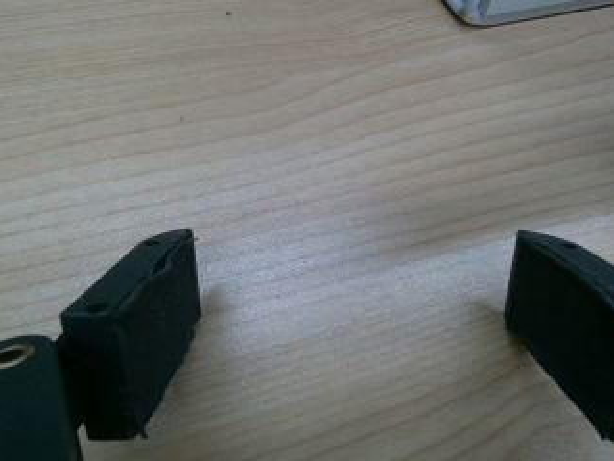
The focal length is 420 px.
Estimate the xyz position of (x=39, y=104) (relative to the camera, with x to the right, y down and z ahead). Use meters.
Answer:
(-0.089, -0.042, 0.139)

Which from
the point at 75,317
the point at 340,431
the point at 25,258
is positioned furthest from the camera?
the point at 25,258

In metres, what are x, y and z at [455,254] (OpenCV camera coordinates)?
(0.040, 0.006, 0.112)

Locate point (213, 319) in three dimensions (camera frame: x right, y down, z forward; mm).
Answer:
(-23, 22, 104)

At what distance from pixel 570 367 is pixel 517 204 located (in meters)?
0.059

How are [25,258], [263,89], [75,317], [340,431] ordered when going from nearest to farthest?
[75,317]
[340,431]
[25,258]
[263,89]

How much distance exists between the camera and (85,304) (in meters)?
0.063

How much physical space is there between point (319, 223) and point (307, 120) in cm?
3.8

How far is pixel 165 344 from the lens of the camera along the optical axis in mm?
75

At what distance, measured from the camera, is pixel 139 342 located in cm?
6.6

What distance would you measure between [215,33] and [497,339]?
0.140m

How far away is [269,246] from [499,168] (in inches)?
2.90

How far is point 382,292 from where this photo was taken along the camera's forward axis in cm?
10.7

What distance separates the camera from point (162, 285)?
0.242 feet

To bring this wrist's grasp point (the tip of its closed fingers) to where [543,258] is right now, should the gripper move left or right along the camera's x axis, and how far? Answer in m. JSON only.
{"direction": "right", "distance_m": 0.034}

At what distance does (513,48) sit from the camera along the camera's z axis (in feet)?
0.496

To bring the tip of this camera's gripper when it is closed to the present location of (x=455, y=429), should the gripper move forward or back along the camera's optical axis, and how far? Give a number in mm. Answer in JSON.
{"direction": "back", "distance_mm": 22}

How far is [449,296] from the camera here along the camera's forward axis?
106 mm

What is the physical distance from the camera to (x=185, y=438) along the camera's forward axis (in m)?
0.091

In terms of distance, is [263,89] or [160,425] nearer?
[160,425]

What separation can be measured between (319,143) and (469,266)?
5.7 centimetres

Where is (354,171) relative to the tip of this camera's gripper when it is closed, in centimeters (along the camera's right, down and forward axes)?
(0.3, -2.5, 1.2)

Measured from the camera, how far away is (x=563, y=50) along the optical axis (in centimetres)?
15.1

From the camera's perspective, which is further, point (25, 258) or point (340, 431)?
point (25, 258)

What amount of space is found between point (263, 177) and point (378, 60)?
0.209ft

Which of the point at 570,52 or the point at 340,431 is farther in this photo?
the point at 570,52

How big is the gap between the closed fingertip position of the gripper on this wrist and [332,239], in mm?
6
